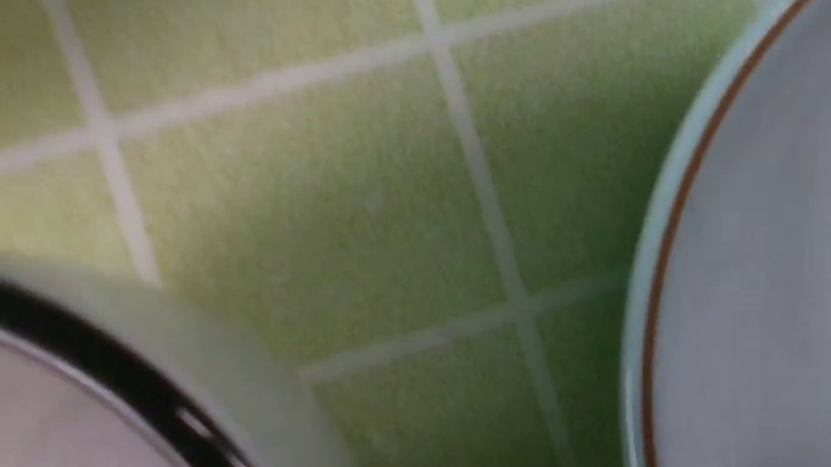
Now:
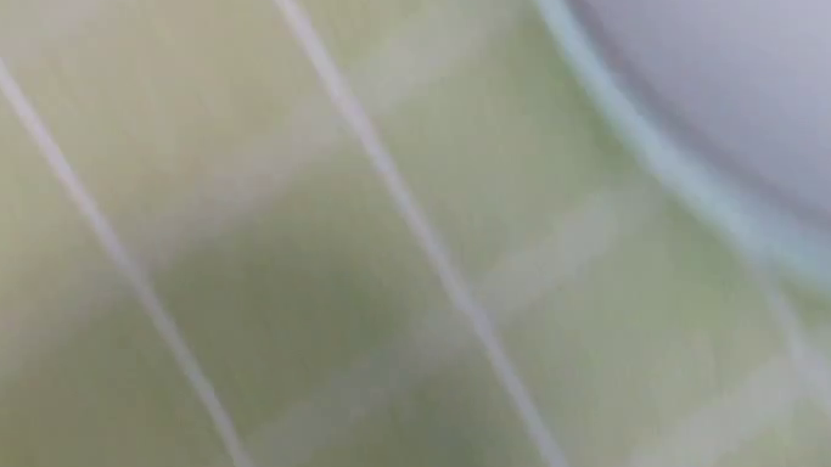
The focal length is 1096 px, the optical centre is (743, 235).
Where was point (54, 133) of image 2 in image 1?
out of view
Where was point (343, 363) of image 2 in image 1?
out of view
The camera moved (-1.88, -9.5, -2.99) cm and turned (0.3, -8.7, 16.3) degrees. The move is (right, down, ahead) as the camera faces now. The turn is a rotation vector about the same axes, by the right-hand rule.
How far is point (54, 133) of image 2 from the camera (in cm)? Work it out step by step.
In image 1: out of view, so can't triangulate
Depth ≈ 17.9 cm
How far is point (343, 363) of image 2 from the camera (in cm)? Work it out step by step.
In image 1: out of view, so can't triangulate
Depth ≈ 18.3 cm
